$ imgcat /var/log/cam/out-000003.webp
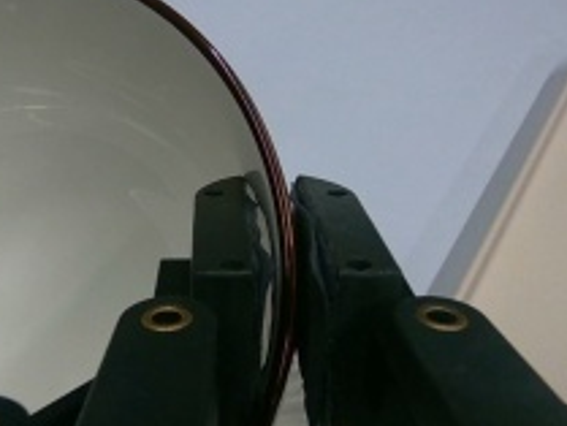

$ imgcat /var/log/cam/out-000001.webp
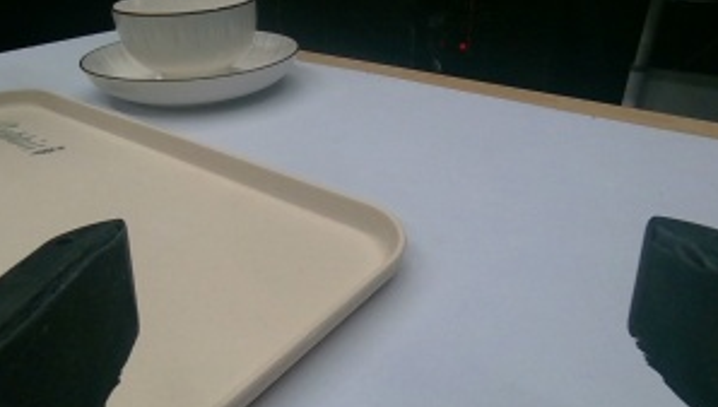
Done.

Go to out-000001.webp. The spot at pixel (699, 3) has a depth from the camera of 57in.
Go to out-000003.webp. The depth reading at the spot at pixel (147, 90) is 5in.
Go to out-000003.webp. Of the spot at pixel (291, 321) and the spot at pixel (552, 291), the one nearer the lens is the spot at pixel (291, 321).
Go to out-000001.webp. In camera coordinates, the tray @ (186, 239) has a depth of 9in.
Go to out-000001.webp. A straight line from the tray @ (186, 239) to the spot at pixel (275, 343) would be 3in long.
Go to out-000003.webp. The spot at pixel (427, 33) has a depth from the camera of 12in.
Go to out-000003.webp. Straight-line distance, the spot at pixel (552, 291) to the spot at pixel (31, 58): 8in.
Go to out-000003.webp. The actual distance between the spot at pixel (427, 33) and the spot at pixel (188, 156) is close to 9in.
